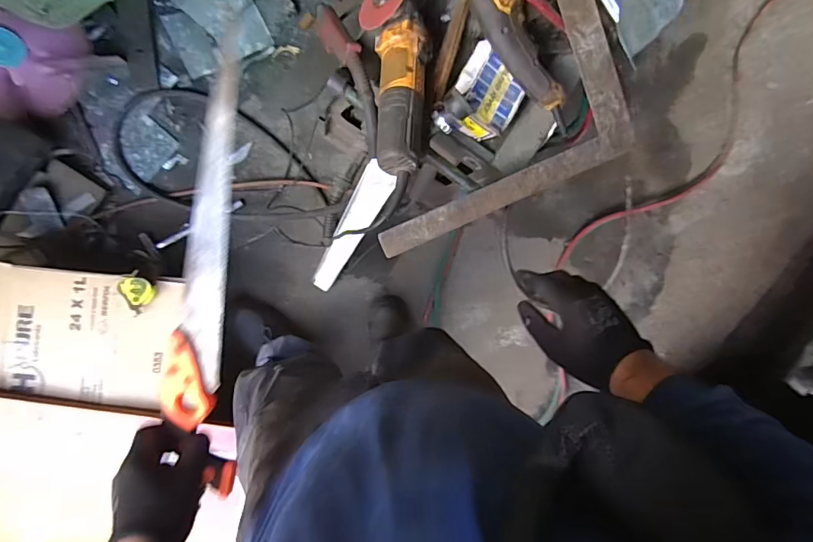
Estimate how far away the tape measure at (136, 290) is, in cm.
103.2
